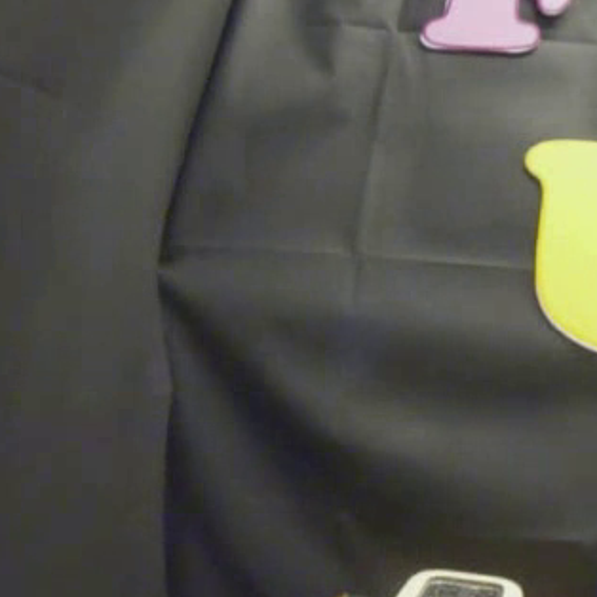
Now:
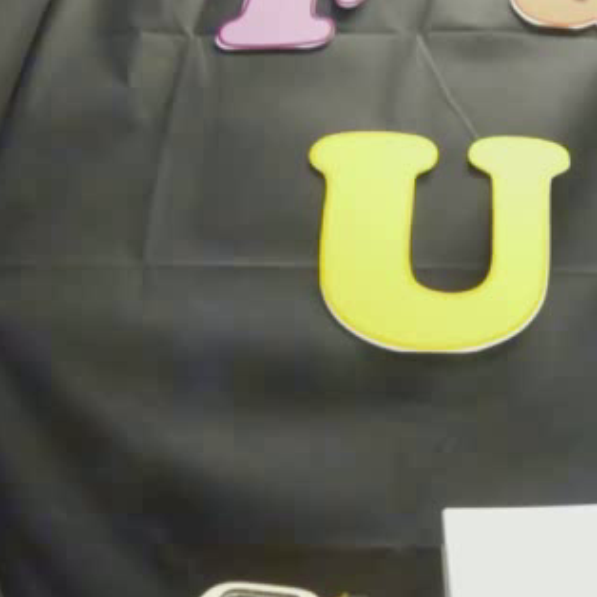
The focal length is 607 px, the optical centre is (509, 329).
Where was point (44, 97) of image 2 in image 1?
[243, 84]
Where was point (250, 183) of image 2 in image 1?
[465, 183]
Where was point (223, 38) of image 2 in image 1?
[428, 37]
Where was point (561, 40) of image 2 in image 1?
out of view
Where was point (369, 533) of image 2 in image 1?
[561, 527]
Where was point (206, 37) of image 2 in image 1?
[410, 34]
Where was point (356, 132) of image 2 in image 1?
[569, 140]
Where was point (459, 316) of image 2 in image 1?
out of view
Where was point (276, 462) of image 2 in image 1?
[480, 456]
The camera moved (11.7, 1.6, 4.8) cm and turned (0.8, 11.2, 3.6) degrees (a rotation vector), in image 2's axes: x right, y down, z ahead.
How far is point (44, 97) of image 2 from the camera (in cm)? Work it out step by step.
Match in image 1: (243, 84)
Lens distortion: too large to triangulate
Estimated depth ≈ 62.8 cm
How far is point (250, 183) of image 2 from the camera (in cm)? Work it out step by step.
Match in image 1: (465, 183)
Lens distortion: too large to triangulate
Estimated depth ≈ 74.3 cm
